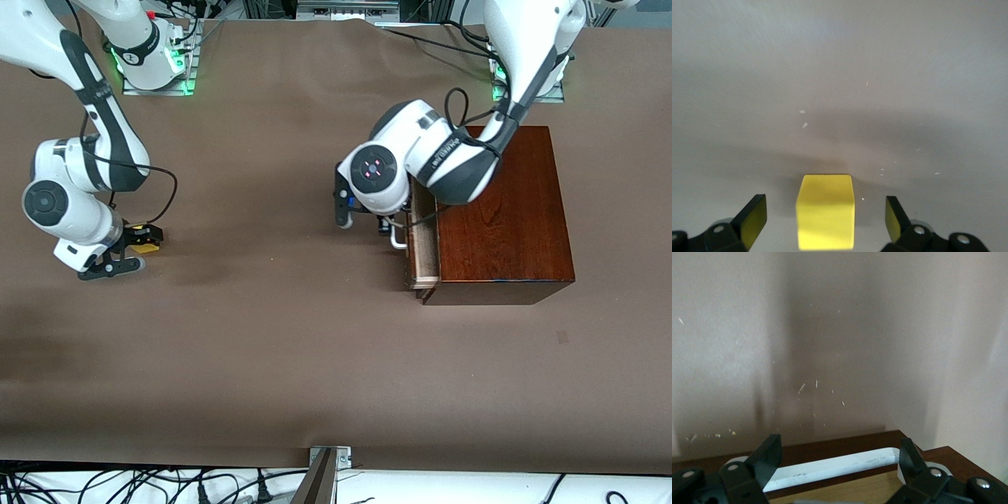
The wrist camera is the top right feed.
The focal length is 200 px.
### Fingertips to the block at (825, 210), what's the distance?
7 mm

